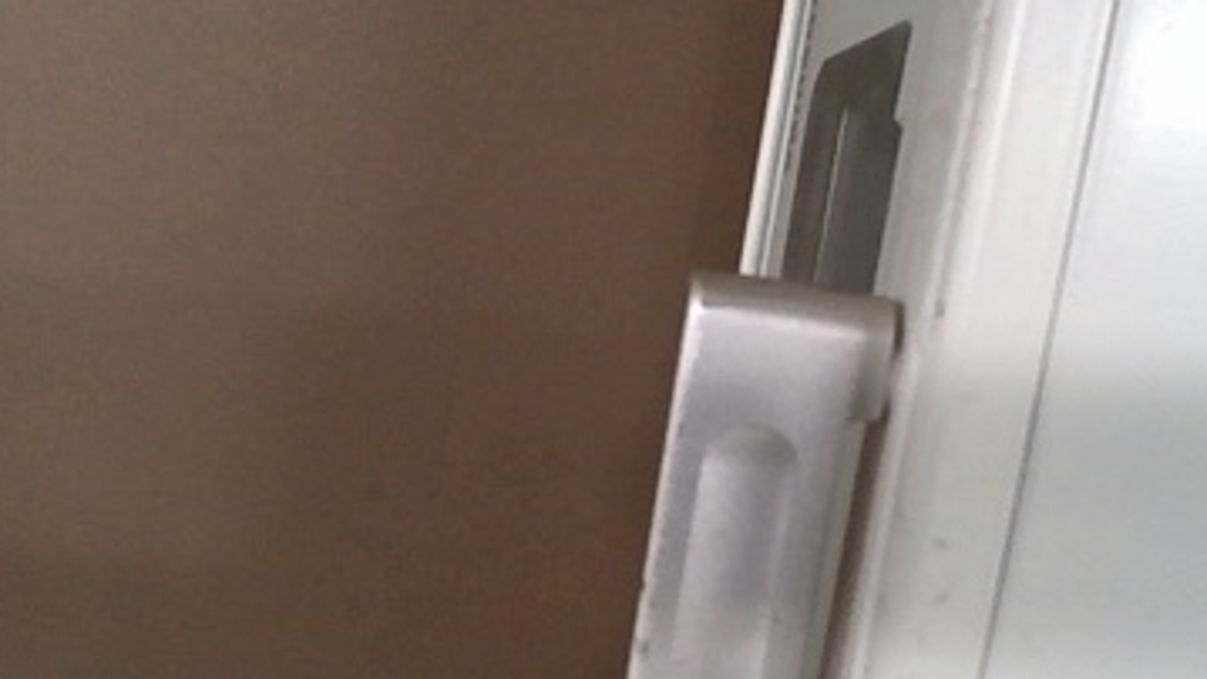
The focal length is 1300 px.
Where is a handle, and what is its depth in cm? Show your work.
Pixel: (778, 391)
Edge pixels: (641, 611), (820, 641)
Size in the image = √((820 - 641)² + (641 - 611)²) = 181 px
Actual size ≈ 2.3 cm
Depth = focal length × actual size / size in the image = 1300 × 2.3 / 181 = 16.5 cm
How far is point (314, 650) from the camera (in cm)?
35.8
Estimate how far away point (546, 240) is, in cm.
34.7
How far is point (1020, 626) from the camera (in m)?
0.151
